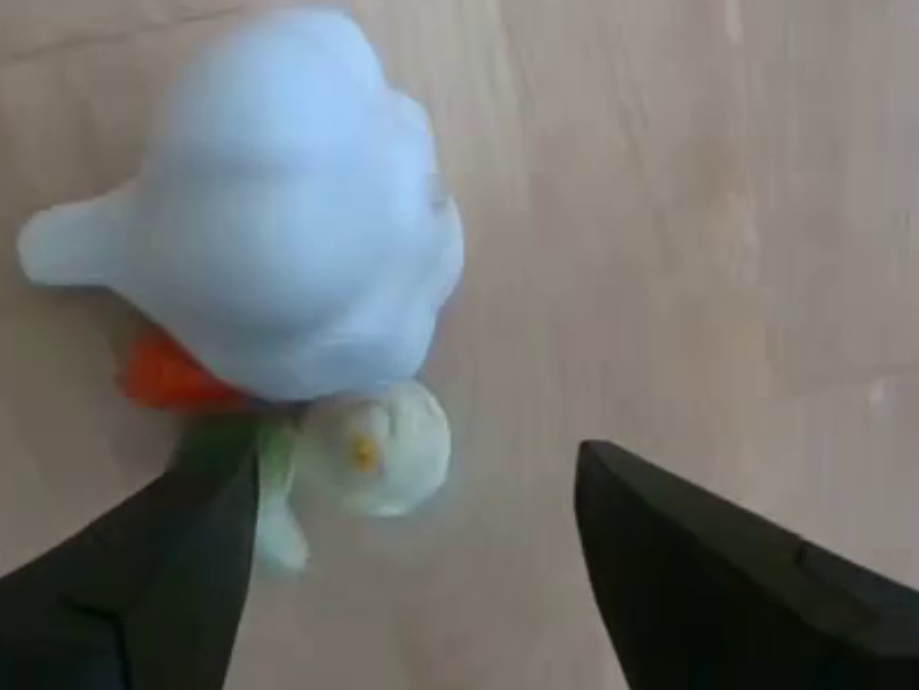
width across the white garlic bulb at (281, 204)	5.1 centimetres.
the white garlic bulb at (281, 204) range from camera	9.5 centimetres.
